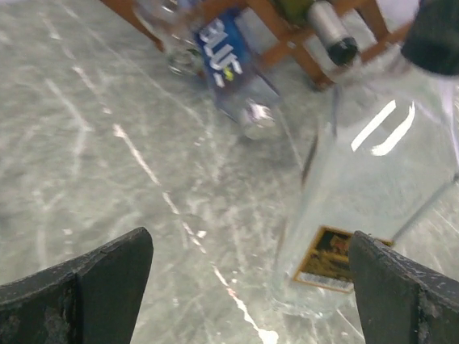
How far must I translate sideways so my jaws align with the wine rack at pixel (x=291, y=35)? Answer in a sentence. The left-right offset of the wine rack with respect to the end effector is 1.5 in right.
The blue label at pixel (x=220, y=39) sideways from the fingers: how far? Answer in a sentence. Seen from the wrist camera, the blue label at pixel (x=220, y=39) is offset from the fingertips by 1.8 in left.
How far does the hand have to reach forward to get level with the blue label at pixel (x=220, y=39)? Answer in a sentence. Projected onto the approach axis, the distance from the fingertips to the blue label at pixel (x=220, y=39) comes to 12.1 in.
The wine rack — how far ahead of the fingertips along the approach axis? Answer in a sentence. In the gripper's forward direction, the gap from the tips to the wine rack measures 13.4 in.
